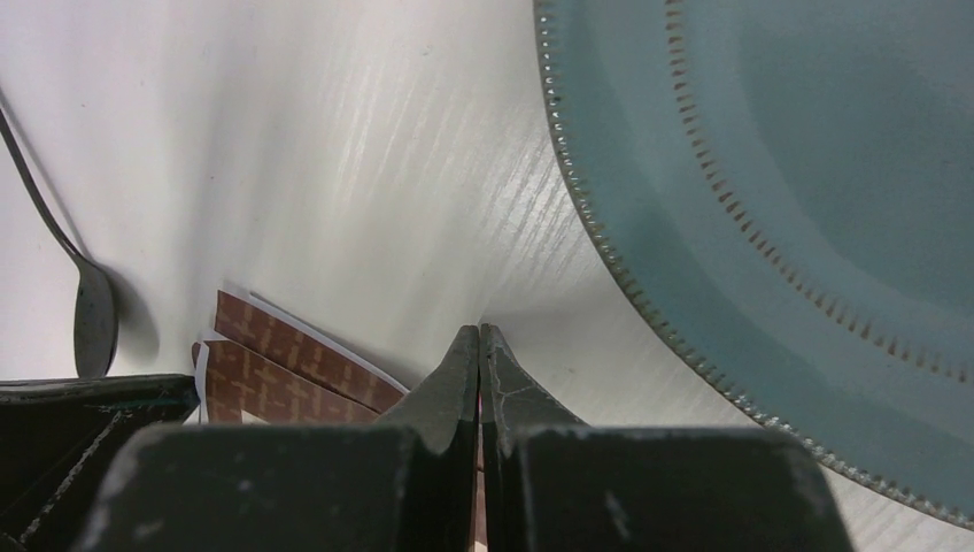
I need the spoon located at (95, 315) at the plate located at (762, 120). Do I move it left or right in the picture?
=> Right.
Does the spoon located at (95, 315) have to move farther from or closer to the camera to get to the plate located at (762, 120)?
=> Closer.
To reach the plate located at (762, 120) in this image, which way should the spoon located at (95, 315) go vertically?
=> Up.
